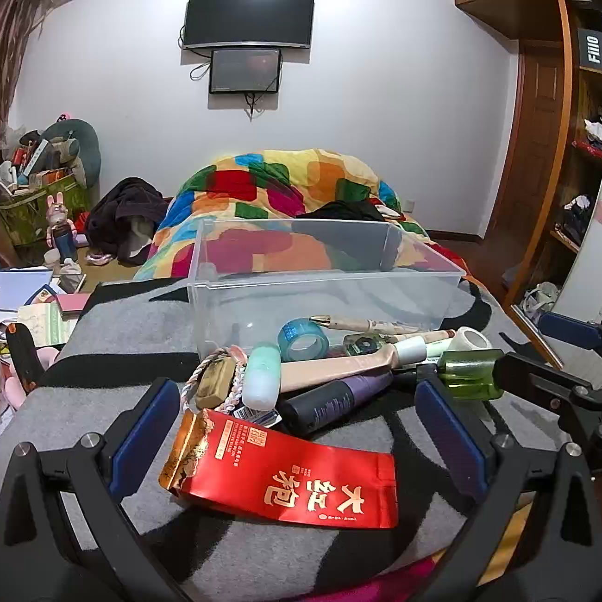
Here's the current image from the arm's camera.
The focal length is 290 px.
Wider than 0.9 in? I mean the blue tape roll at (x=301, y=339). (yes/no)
Yes
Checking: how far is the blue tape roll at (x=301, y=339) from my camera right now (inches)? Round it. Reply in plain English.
The blue tape roll at (x=301, y=339) sits 9 in from the camera.
